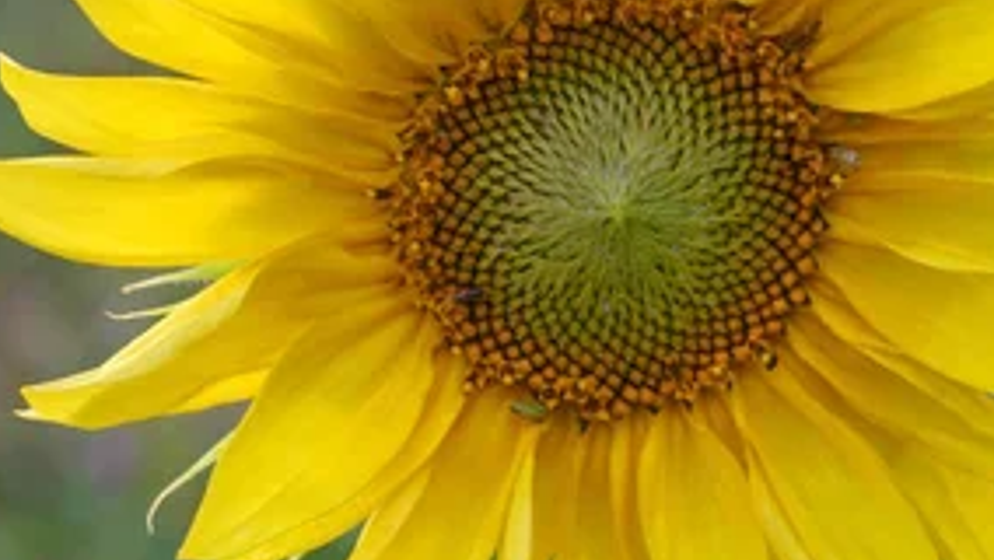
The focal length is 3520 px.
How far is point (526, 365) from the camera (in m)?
0.445
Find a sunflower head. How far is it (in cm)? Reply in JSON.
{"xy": [617, 173], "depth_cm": 44.0}
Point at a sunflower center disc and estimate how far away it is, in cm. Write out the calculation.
Location: (614, 201)
Endpoints: (442, 327), (799, 61)
Span in the image = √((799 − 442)² + (327 − 61)²) = 445 px
True span ≈ 5.6 cm
Distance from the camera = focal length × true span ÷ span in the image = 3520 × 5.6 ÷ 445 = 44.3 cm
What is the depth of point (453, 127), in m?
0.441
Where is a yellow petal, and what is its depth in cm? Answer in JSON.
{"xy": [152, 208], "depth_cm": 41.3}
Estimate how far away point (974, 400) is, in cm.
41.7
